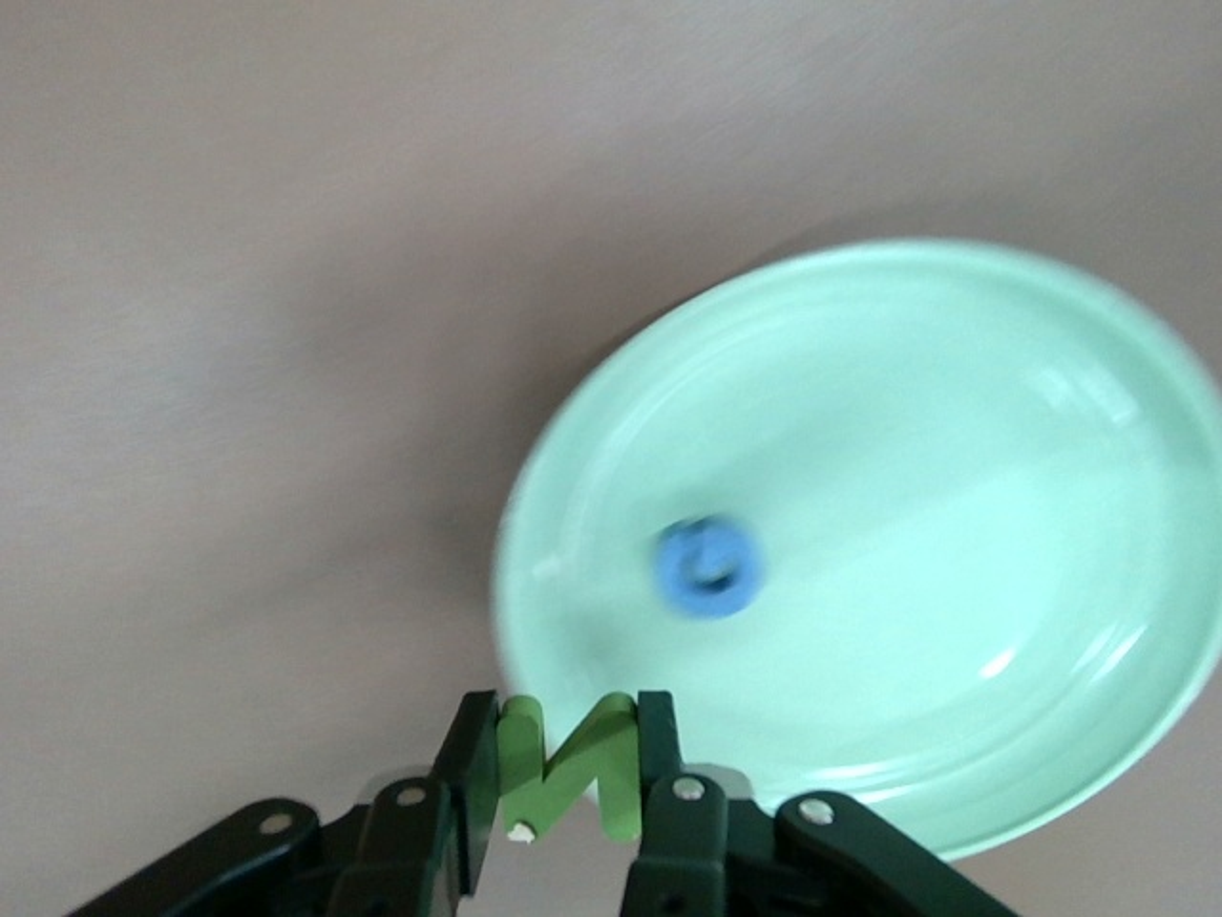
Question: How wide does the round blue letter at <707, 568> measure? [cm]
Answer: My estimate is 3.0 cm.

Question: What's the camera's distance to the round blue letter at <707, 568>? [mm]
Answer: That's 217 mm.

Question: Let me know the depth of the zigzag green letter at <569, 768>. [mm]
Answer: Maybe 149 mm.

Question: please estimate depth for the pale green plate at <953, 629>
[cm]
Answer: I'd say 22.8 cm.

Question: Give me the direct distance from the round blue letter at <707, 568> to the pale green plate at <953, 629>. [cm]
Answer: Looks like 8.1 cm.

